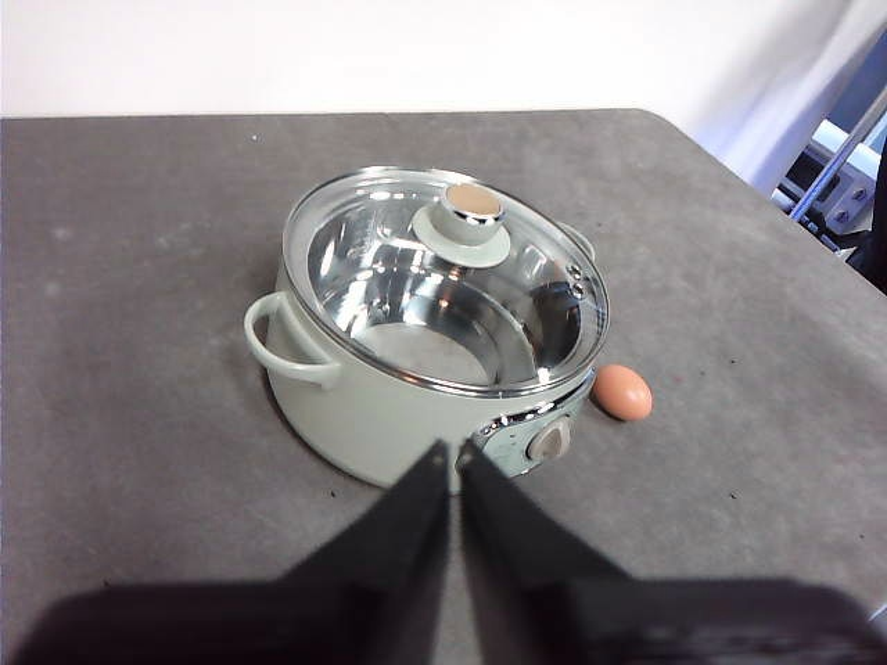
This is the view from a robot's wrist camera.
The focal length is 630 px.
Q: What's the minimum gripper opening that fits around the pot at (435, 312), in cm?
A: 22.1
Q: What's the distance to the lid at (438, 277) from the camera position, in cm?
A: 54.5
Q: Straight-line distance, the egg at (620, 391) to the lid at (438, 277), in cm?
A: 19.3
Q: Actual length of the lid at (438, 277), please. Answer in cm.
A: 23.5
